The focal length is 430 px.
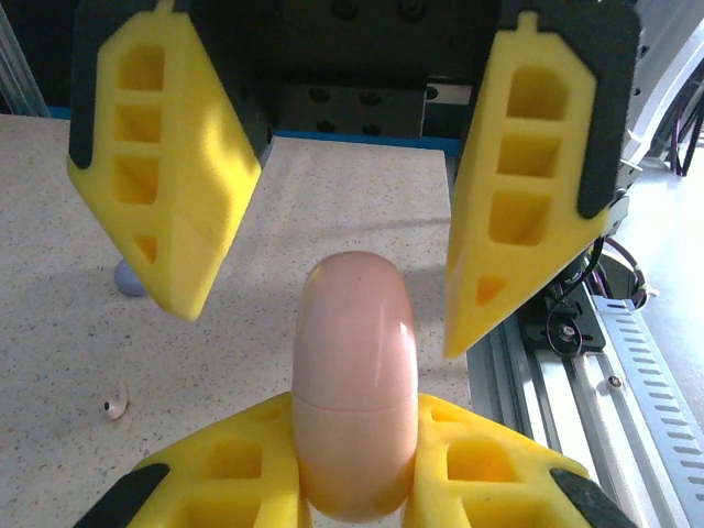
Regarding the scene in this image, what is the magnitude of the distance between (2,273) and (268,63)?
1.428 ft

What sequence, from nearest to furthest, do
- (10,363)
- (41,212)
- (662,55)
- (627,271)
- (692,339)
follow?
(662,55) < (10,363) < (692,339) < (627,271) < (41,212)

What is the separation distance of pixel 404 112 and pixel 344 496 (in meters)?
0.108

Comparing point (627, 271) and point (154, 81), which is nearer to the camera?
point (154, 81)

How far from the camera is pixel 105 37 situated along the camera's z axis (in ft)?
0.291

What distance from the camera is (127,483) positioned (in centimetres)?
5.7

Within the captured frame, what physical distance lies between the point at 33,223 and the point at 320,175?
13.26 inches

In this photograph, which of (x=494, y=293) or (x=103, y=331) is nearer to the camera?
(x=494, y=293)

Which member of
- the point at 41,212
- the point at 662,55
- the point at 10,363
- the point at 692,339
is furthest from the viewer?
the point at 41,212

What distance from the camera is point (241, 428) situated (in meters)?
0.071

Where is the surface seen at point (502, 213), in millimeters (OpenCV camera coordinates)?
(30, -10, 86)

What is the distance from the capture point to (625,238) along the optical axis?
49.9cm

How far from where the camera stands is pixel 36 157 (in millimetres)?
580

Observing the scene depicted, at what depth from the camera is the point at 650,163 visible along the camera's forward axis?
2.080 feet

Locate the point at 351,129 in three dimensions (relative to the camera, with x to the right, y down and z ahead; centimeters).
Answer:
(0.0, -4.5, 14.4)

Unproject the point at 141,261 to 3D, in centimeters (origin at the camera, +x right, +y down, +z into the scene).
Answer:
(-4.3, 0.0, 8.8)

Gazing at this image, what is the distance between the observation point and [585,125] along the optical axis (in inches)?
3.04

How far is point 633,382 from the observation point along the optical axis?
347 mm

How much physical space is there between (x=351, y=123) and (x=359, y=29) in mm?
35

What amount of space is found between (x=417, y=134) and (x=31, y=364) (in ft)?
1.195

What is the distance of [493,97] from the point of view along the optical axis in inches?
3.11

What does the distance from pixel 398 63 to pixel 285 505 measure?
0.109 metres

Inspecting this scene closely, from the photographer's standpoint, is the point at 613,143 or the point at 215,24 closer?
the point at 613,143
